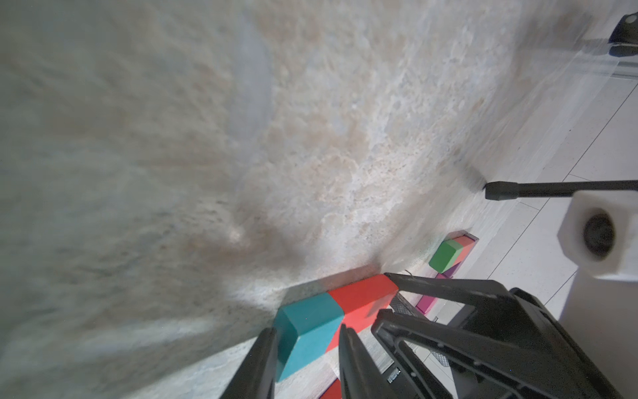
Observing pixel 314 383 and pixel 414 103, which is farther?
pixel 314 383

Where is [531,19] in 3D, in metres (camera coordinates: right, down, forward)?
(0.110, -0.088, 0.110)

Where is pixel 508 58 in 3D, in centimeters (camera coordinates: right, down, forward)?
(10.3, -7.4, 11.6)

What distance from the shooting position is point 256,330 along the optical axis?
9.2cm

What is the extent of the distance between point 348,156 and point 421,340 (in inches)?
4.71

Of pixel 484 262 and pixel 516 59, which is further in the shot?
pixel 484 262

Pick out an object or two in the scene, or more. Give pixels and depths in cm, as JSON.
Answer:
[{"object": "teal block", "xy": [307, 318], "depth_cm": 9.6}]

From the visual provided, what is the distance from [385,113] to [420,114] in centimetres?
2.4

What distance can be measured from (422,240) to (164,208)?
0.614 feet

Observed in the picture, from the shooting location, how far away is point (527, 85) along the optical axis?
0.156m

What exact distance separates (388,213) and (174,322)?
0.331 ft

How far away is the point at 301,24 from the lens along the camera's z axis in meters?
0.046

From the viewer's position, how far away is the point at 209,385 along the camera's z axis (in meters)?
0.091

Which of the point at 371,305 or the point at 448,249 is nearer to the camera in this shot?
the point at 371,305

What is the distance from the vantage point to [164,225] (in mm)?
49

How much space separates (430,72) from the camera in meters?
0.081

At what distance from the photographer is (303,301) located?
102mm

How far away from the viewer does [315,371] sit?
174 mm
